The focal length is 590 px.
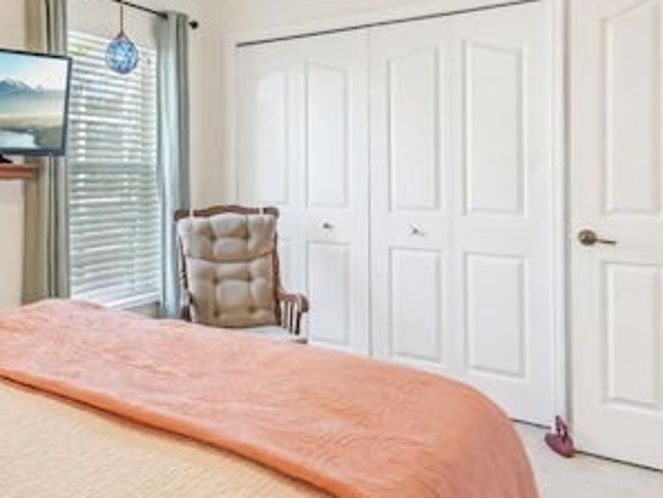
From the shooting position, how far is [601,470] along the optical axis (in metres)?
2.99

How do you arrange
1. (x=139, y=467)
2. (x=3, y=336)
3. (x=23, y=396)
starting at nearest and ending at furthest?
(x=139, y=467) → (x=23, y=396) → (x=3, y=336)

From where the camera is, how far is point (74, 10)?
2.98 metres

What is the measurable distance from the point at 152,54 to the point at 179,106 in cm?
37

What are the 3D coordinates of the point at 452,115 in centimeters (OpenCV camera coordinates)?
(64, -75, 331)

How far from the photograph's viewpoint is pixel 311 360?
172cm

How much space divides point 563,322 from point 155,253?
232 cm

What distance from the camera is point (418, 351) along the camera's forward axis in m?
3.57

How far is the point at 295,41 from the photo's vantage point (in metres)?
3.69

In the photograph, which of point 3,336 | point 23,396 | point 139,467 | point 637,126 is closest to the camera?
point 139,467

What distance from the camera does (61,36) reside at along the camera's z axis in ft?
9.10

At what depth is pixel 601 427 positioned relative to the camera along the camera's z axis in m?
3.10

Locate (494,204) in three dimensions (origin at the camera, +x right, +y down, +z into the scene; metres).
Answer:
(0.83, -0.26, 3.28)

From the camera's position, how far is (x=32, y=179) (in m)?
2.79

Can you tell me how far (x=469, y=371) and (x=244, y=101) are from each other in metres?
2.17

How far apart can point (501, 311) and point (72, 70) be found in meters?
2.64

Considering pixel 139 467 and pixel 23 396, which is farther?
pixel 23 396

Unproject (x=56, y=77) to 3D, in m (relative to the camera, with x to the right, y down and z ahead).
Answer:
(-1.35, -0.84, 2.66)

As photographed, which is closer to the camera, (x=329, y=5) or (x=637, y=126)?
(x=637, y=126)

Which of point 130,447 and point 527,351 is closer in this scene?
point 130,447

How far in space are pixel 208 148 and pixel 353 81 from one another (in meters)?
1.18

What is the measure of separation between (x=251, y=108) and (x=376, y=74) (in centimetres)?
91

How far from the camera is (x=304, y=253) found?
151 inches
